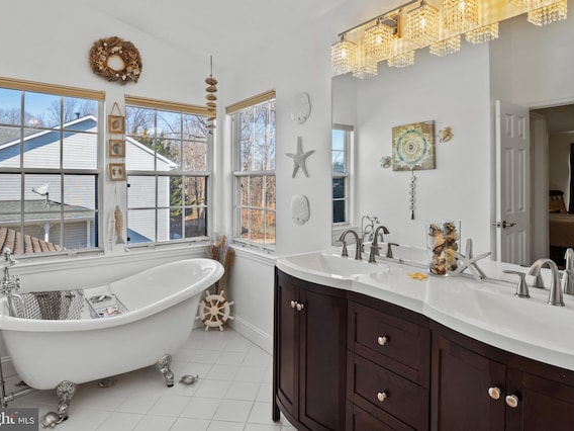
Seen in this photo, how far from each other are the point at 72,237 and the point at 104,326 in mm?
1256

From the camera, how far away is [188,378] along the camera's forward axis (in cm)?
269

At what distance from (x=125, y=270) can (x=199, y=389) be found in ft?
4.35

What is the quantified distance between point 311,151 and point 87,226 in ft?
6.71

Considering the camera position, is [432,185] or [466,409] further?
[432,185]

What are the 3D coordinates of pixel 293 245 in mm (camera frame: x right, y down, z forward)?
(53, 239, 2998)

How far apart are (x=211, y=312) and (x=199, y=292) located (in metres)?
1.03

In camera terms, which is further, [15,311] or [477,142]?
[15,311]

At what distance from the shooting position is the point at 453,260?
1819 mm

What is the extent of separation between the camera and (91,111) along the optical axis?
10.6 feet

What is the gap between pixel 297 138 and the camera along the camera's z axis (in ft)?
9.57

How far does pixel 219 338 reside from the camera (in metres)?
3.49

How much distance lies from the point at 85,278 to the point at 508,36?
11.0 feet

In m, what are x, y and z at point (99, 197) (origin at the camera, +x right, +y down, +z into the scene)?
(-1.63, -0.15, 3.28)

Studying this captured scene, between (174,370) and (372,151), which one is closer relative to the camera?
(372,151)

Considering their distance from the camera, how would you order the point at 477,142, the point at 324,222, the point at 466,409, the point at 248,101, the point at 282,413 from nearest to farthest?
the point at 466,409
the point at 477,142
the point at 282,413
the point at 324,222
the point at 248,101

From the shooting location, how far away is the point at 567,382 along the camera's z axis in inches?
38.1

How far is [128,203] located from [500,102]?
301 centimetres

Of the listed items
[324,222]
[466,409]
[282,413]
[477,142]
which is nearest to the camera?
[466,409]

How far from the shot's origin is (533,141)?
1577 millimetres

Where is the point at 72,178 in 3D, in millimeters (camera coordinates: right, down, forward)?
(-1804, -310, 3160)

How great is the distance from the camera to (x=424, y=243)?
200cm

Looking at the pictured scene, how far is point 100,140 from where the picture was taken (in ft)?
10.7
